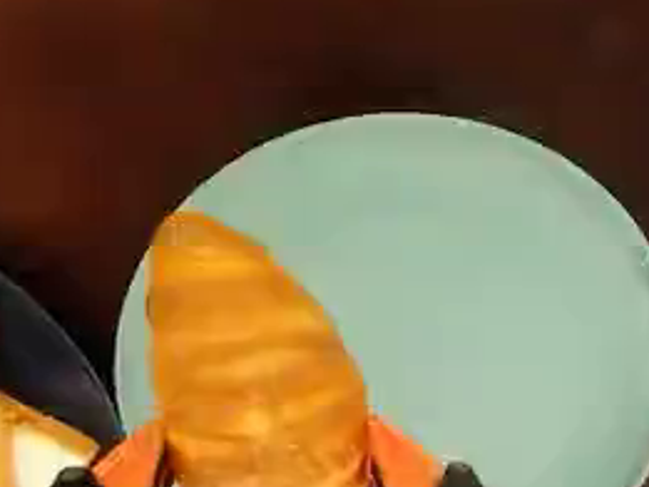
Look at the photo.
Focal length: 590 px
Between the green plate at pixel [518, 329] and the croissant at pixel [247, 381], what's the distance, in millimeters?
About 159 mm.

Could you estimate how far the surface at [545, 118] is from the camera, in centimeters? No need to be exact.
About 26 cm.

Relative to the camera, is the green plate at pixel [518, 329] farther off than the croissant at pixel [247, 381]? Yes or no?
Yes.

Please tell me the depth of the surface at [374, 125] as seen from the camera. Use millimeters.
About 249 mm.

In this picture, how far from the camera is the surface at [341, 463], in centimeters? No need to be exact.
About 17 cm.

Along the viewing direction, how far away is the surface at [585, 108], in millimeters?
About 262 mm.

